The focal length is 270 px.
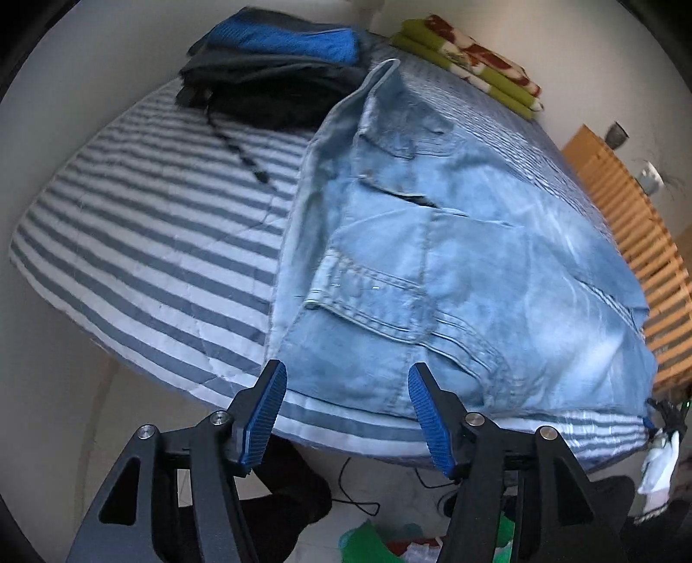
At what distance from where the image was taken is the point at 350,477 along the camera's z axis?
679mm

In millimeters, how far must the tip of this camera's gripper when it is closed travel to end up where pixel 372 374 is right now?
42

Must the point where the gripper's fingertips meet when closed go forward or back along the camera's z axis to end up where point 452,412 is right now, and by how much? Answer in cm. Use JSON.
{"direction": "back", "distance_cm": 5.3}

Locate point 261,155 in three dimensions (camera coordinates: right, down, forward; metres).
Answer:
(-0.093, -0.153, 0.255)

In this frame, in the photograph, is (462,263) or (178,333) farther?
(462,263)

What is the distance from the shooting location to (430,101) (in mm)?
498

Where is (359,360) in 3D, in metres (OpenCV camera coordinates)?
(0.009, 0.042, 0.167)

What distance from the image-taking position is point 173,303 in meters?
0.17

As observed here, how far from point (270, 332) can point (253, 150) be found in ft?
0.69

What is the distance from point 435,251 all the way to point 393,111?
225mm

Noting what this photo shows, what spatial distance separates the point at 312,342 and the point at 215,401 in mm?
77

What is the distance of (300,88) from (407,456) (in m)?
0.38

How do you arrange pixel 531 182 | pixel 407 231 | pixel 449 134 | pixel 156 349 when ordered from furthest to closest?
1. pixel 531 182
2. pixel 449 134
3. pixel 407 231
4. pixel 156 349

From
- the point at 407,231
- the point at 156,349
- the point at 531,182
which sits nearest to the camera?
the point at 156,349

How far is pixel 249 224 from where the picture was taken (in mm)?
213

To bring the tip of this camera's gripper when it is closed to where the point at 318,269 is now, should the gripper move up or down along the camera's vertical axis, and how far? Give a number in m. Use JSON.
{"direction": "up", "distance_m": 0.053}

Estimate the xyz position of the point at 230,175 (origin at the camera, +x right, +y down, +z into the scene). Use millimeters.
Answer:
(-116, -120, 232)

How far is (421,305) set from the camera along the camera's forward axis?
0.20m

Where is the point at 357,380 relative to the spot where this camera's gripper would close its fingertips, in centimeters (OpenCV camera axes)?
(0.8, 1.9, 3.2)

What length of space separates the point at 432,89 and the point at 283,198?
694 millimetres

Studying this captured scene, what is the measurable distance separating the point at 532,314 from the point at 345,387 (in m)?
0.23

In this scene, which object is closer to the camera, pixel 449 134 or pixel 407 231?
pixel 407 231

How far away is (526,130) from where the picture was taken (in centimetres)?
80.2

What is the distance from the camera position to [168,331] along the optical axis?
0.16 metres

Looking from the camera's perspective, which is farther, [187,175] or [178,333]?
[187,175]

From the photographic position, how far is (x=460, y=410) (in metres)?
0.08

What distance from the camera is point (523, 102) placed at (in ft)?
2.98
